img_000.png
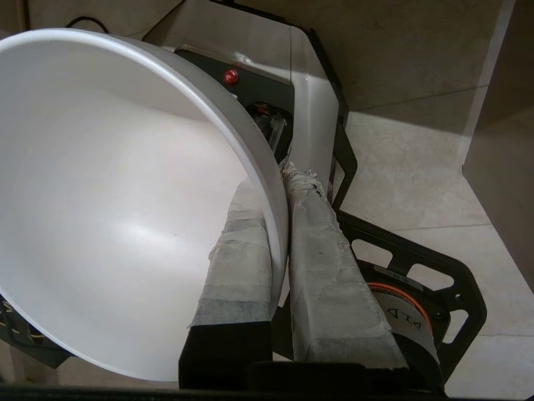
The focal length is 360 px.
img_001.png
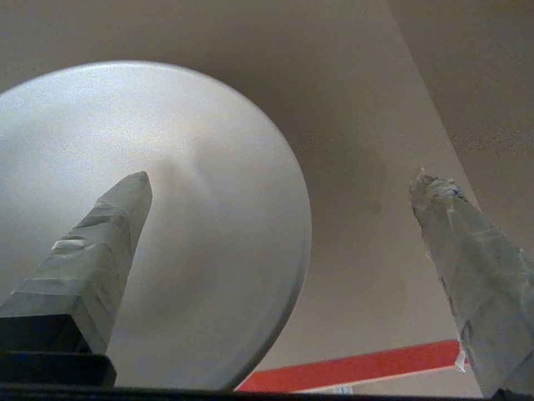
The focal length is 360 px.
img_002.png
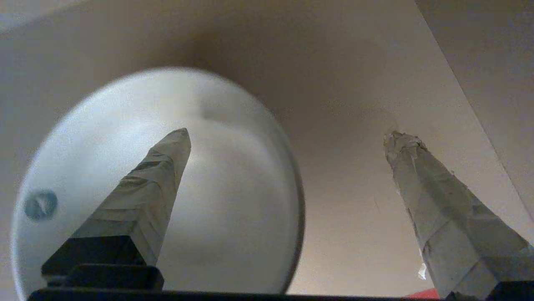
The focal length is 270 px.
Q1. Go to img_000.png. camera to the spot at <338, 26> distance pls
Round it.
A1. Depth: 83 cm.

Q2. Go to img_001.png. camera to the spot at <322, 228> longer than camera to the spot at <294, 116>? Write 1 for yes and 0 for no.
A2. 0

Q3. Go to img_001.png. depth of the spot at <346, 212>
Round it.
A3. Approximately 18 cm.

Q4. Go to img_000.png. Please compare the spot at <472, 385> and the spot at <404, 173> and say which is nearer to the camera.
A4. The closer one is the spot at <404, 173>.

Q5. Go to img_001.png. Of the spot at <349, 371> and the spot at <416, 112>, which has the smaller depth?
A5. The spot at <349, 371> is nearer the lens.

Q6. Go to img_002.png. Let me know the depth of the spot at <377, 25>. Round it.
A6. The camera is 19 cm from the spot at <377, 25>.

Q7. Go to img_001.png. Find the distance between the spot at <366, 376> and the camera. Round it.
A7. Maybe 15 cm.

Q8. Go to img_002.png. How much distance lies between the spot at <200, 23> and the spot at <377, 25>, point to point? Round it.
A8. The distance is about 13 cm.

